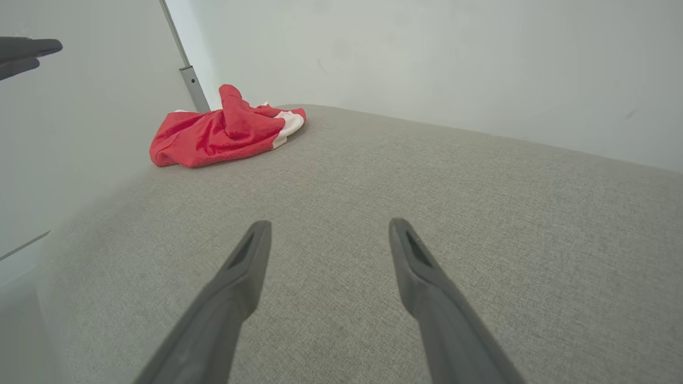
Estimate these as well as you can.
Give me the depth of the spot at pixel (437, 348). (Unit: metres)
0.066 metres

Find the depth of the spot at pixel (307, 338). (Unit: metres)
0.182 metres

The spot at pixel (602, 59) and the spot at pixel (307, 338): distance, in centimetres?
50.5 centimetres

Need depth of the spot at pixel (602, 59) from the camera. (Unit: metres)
0.396 metres

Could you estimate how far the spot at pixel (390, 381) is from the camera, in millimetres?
153 millimetres

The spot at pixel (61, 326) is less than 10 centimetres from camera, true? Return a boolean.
False

